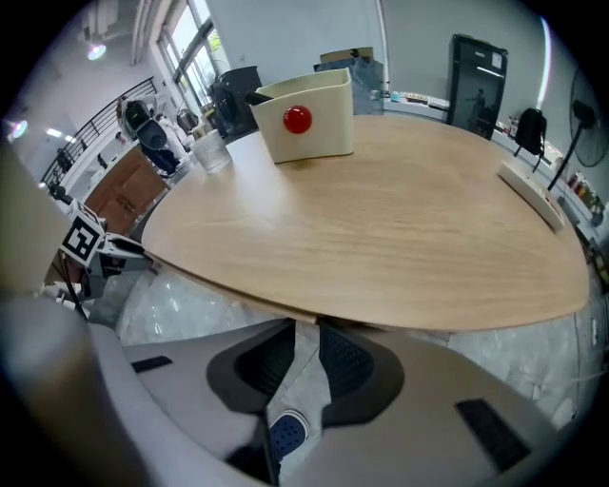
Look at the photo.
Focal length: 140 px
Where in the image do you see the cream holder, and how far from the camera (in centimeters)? [310, 118], 11.8 centimeters
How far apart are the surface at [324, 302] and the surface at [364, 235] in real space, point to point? 5.1 centimeters
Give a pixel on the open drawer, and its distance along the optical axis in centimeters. This photo doesn't show any open drawer.
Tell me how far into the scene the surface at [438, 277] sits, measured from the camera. 6.5 centimeters
